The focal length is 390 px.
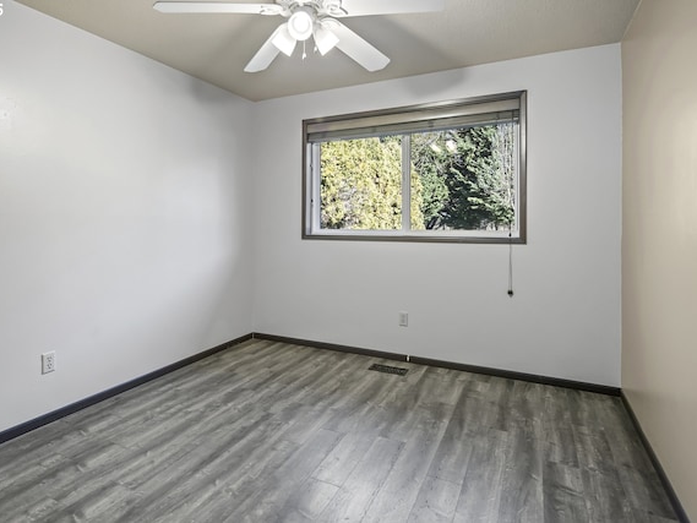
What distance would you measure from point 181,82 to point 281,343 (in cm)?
252

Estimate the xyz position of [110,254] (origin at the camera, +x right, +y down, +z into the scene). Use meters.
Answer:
(-1.64, -0.05, 2.65)

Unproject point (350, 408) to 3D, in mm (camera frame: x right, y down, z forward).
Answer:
(14, 960, 2548)

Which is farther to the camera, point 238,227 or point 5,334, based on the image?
point 238,227

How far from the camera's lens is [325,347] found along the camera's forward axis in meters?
3.76

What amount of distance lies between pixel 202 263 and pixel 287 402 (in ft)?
4.99

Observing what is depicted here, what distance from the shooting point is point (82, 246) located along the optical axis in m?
2.47

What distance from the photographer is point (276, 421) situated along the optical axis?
235 centimetres

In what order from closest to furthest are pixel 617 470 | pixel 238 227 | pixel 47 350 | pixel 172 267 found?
pixel 617 470
pixel 47 350
pixel 172 267
pixel 238 227

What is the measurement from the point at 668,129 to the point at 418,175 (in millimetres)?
1870

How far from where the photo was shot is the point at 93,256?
254cm

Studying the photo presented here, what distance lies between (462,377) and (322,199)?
6.85ft

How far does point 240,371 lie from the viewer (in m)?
3.17

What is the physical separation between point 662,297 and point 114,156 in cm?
328

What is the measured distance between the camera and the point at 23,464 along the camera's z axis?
188 centimetres

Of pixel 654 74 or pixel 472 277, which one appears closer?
pixel 654 74

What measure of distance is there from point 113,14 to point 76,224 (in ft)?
4.20

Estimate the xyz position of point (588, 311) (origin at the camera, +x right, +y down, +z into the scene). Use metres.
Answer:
(1.69, 0.36, 2.80)

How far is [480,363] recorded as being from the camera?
3154 mm

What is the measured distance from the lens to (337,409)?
99.5 inches

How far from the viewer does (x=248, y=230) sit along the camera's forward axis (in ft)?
13.1

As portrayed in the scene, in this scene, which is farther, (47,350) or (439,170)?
(439,170)

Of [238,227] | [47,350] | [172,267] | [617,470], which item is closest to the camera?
[617,470]
